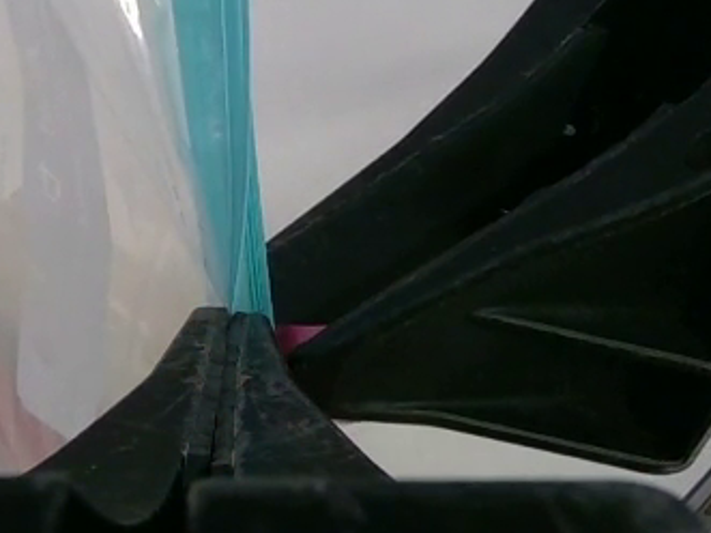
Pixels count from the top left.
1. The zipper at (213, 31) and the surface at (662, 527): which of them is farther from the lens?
the zipper at (213, 31)
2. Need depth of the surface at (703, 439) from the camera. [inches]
about 6.4 in
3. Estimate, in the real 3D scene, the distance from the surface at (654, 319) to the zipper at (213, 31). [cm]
about 9.2 cm
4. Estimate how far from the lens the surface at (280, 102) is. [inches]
about 17.1 in
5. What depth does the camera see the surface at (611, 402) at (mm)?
about 163 mm
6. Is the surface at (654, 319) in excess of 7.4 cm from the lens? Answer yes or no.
yes
